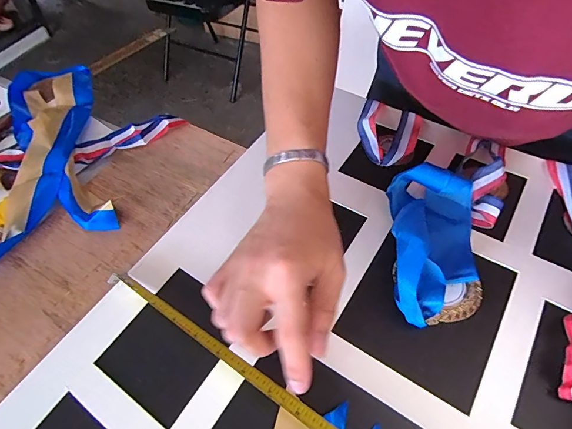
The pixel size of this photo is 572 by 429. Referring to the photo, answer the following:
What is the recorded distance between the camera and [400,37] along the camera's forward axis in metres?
0.296

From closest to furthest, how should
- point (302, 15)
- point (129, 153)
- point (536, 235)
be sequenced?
point (302, 15) < point (536, 235) < point (129, 153)

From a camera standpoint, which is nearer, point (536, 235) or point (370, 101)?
point (536, 235)

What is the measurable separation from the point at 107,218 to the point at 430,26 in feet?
1.119

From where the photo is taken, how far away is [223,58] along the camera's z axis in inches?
79.18

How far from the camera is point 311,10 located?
1.089 ft

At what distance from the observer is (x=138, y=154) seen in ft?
1.467

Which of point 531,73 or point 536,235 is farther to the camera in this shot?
point 536,235

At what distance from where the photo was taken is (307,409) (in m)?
0.273

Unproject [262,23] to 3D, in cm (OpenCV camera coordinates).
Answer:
(-2.3, -17.6, 33.7)

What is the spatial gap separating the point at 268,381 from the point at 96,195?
288 millimetres

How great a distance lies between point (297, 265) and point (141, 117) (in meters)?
1.849

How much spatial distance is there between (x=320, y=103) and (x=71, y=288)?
0.295 metres

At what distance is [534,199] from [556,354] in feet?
0.534

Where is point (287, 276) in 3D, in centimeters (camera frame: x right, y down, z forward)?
(0.0, 4.1, 24.4)

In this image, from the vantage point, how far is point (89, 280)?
35.1 cm

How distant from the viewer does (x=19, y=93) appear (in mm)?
513

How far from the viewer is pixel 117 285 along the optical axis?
1.116 ft

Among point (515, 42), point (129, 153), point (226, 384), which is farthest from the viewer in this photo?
point (129, 153)

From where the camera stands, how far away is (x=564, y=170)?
0.400 metres

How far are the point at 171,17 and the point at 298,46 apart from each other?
178.3cm

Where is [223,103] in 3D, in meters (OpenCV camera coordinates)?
(-0.312, -0.544, 1.781)

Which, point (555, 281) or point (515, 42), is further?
point (555, 281)
